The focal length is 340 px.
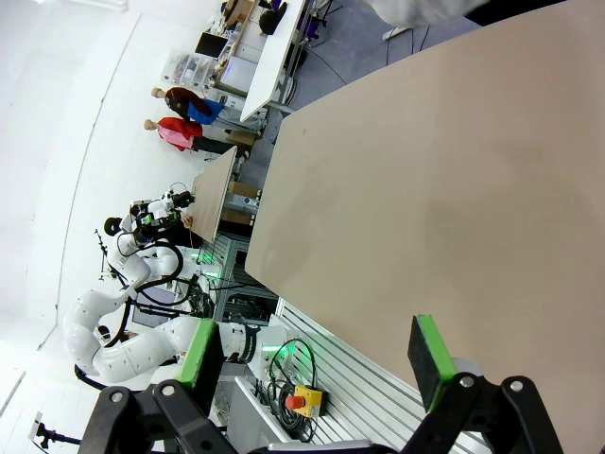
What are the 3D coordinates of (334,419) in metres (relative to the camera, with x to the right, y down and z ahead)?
(0.078, 0.485, 0.791)

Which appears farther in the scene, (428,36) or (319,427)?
(428,36)

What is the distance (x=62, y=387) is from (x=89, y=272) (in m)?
1.697

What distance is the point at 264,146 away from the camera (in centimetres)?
451.2

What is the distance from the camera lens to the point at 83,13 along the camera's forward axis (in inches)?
140.96

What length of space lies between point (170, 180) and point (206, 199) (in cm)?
272.6

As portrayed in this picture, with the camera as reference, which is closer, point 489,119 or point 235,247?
point 489,119

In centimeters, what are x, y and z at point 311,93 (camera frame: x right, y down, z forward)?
(7.8, -143.2, 338.1)

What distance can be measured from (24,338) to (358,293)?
16.440ft

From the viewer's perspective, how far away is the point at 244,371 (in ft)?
4.181

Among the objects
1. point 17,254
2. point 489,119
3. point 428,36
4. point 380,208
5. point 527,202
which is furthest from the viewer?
point 17,254

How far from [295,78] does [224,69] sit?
0.882 meters

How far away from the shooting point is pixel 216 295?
2.049 meters

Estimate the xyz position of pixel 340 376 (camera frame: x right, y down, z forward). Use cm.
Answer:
(9.4, 37.2, 82.0)

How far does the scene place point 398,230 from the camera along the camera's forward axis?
1.863 feet

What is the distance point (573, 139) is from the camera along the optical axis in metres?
0.308

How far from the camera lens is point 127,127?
423.8cm

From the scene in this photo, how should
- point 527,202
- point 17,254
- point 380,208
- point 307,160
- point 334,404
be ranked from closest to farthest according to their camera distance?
point 527,202
point 380,208
point 334,404
point 307,160
point 17,254

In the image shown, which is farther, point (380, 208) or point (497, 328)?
point (380, 208)

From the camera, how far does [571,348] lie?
0.877ft

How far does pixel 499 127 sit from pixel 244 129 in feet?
15.807

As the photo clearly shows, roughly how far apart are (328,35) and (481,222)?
143.16 inches

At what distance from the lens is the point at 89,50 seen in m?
3.756
